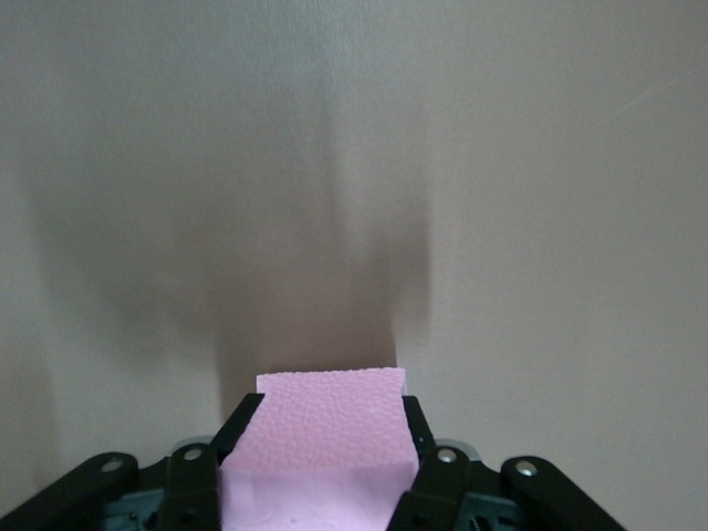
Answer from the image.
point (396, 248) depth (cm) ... 16.9
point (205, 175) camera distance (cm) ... 15.4
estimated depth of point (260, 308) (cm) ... 16.5
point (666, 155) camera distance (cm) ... 17.9
